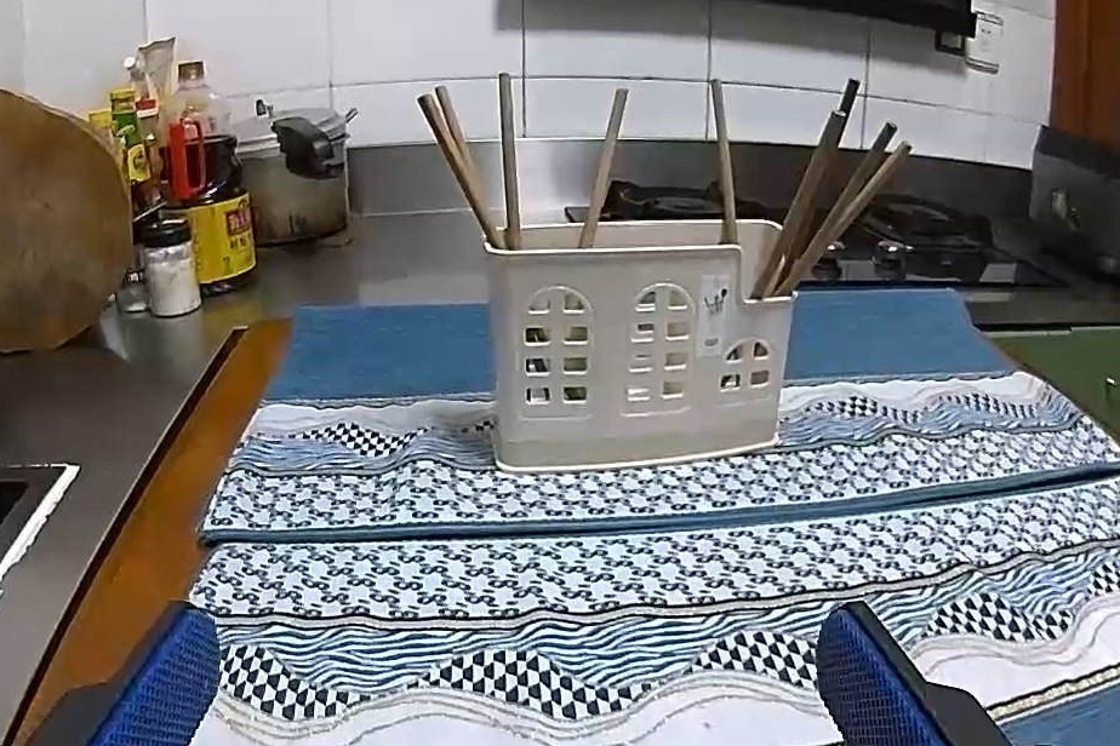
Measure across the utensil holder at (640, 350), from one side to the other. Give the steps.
Physical span: about 15.7 cm
Opposite edges: (638, 222), (647, 464)
Apparent span = sqrt((647 - 638)^2 + (464 - 222)^2) = 242 px
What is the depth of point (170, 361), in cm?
69.6
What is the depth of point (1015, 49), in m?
1.202
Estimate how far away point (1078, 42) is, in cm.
113.4
